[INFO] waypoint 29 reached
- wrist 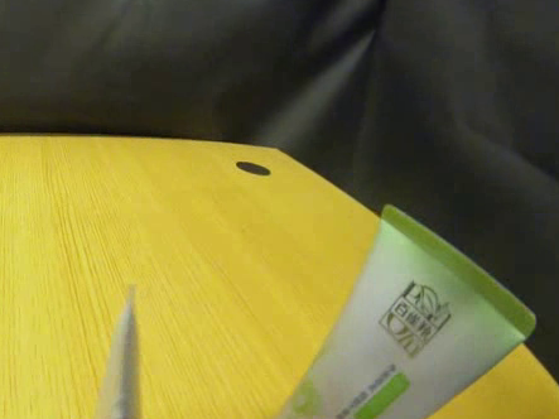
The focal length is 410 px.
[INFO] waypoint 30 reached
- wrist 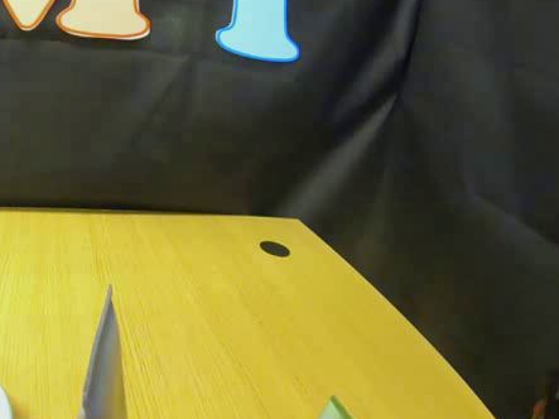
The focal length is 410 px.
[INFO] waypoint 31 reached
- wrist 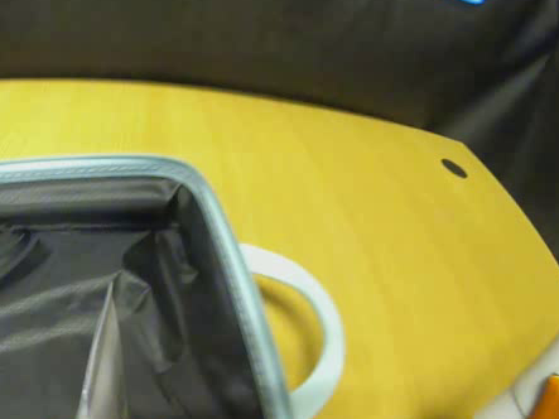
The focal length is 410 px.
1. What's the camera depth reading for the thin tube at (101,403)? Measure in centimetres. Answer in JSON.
{"estimate_cm": 8.9}
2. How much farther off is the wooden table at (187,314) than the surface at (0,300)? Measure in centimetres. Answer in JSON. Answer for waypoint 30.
{"estimate_cm": 9.1}
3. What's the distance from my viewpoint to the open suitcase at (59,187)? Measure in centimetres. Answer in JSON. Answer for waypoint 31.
{"estimate_cm": 27.5}
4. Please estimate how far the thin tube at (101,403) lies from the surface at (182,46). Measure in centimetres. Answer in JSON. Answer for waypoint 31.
{"estimate_cm": 60.0}
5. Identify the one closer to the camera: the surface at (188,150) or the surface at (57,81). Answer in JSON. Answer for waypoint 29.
{"estimate": "surface at (57,81)"}
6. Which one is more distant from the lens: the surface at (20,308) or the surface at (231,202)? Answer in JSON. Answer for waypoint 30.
{"estimate": "surface at (231,202)"}
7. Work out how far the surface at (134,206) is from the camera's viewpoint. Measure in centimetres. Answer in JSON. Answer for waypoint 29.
{"estimate_cm": 37.9}
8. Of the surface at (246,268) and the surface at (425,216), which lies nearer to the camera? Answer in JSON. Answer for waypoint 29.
{"estimate": "surface at (246,268)"}
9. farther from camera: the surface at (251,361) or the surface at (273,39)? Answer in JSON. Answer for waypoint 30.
{"estimate": "surface at (273,39)"}
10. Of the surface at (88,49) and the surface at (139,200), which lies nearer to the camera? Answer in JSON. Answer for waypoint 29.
{"estimate": "surface at (139,200)"}
